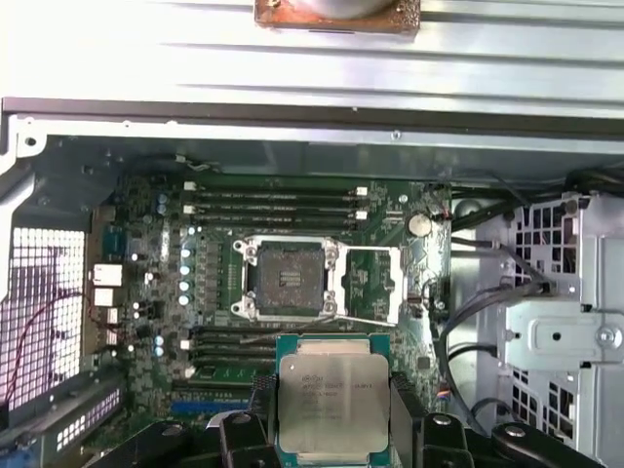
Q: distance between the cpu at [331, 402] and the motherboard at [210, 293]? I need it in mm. 215 mm
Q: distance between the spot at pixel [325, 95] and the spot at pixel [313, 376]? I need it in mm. 134 mm
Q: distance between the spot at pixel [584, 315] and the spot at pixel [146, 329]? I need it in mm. 344 mm
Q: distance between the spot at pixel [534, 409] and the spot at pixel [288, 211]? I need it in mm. 266 mm
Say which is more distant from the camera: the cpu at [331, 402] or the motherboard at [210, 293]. the motherboard
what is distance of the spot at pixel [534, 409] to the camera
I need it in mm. 318 mm
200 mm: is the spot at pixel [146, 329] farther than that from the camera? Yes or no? yes
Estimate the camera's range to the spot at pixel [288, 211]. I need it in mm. 344 mm
